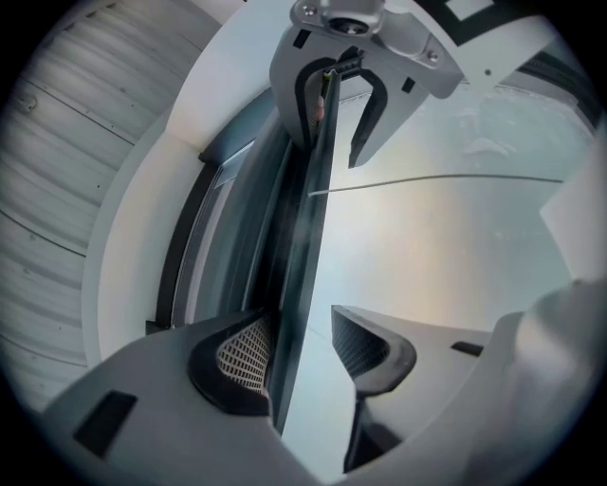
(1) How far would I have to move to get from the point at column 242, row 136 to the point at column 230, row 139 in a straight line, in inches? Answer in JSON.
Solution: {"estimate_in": 2.4}
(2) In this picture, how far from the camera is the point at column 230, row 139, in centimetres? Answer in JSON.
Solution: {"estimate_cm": 48.8}
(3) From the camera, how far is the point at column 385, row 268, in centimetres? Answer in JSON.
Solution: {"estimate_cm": 13.7}
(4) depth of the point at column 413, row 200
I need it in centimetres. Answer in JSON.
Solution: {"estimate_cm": 13.8}
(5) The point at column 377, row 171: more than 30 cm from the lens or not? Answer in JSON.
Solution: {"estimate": false}
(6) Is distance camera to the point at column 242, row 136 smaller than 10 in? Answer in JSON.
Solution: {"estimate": false}
